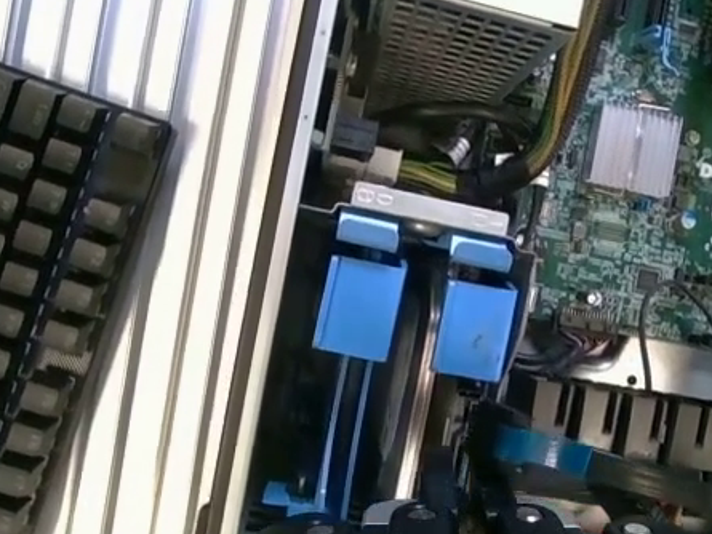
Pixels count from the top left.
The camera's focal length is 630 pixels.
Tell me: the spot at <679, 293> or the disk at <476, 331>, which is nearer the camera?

the disk at <476, 331>

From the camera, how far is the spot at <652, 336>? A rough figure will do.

about 13 inches

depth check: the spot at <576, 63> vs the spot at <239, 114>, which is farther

the spot at <239, 114>

